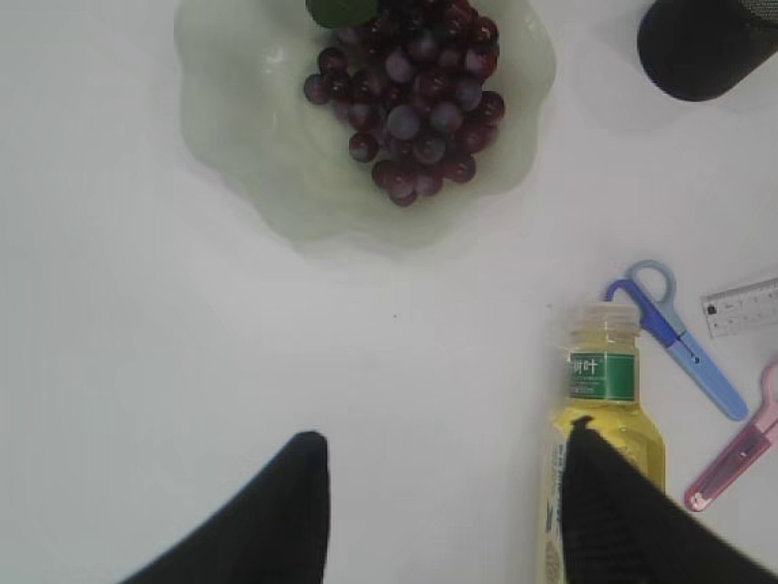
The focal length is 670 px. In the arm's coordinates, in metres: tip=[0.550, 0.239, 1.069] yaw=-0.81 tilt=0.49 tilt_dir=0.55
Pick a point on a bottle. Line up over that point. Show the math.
Bottle: pixel (603, 408)
Where the gripper would land: (386, 406)
Gap right in the picture ≈ 0.125 m
Gap up in the picture ≈ 0.001 m
Picture right, in the arm's axes = (cos(yaw), sin(yaw)) = (cos(-0.81), sin(-0.81)) = (0.689, -0.724)
Picture up, in the arm's axes = (-sin(yaw), cos(yaw)) = (0.724, 0.689)
Move = gap right * picture right + gap up * picture up = 0.125 * (0.689, -0.724) + 0.001 * (0.724, 0.689) = (0.087, -0.090) m
New position = tip + move = (0.550, 0.239) + (0.087, -0.090) = (0.637, 0.149) m
Distance to move = sqrt(0.087^2 + (-0.090)^2) = 0.125 m
Lined up already (within 0.02 m)? 0.125 >= 0.02, so no
